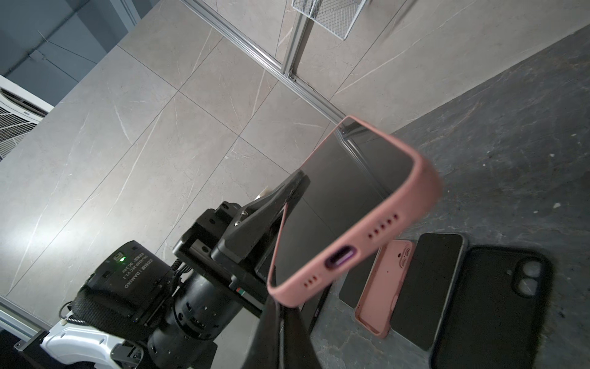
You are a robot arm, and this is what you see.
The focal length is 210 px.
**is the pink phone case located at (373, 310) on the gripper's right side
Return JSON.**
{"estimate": true}

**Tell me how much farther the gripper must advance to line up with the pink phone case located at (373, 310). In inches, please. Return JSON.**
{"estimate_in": 6.1}

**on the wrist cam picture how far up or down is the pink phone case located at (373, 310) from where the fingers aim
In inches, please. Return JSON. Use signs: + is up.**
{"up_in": -9.5}

